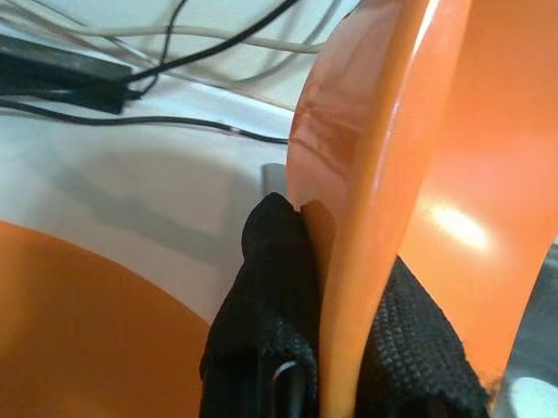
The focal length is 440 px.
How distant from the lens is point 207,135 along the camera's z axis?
43.4cm

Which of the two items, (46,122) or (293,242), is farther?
(46,122)

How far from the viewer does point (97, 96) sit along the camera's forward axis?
1.281 ft

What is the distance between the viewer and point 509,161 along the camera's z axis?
19.3cm

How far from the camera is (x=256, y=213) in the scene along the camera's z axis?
0.088 metres

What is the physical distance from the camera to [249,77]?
461 millimetres

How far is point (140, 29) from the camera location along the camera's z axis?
406mm

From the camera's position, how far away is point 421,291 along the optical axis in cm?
6.7

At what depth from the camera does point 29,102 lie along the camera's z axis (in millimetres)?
362

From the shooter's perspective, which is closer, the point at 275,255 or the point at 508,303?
the point at 275,255

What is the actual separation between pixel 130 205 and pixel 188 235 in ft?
0.152

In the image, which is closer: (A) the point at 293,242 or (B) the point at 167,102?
(A) the point at 293,242

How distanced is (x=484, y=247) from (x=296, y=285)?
155mm

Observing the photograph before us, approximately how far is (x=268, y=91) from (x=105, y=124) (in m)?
0.176

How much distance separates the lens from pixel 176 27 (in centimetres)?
40.1

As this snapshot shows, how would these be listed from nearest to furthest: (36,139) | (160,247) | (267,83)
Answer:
(160,247)
(36,139)
(267,83)

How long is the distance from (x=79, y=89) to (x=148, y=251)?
200 mm

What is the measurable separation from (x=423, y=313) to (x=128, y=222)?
25.6 cm

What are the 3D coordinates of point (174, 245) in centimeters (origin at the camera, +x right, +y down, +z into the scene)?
(-6.8, 2.4, 28.5)

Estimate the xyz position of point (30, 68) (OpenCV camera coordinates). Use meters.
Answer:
(-0.216, -0.122, 0.371)

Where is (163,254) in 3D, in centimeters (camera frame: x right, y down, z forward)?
(-7.3, 2.9, 27.4)

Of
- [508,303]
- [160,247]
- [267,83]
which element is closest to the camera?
[508,303]

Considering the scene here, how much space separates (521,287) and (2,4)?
18.53 inches
